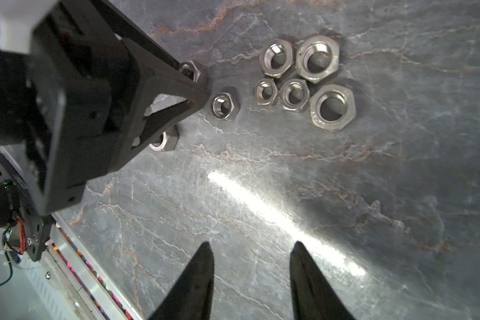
The hex nut at <277, 45> measures 2.2 cm across.
The hex nut at <277, 45> lies at roughly 13.4 cm from the camera.
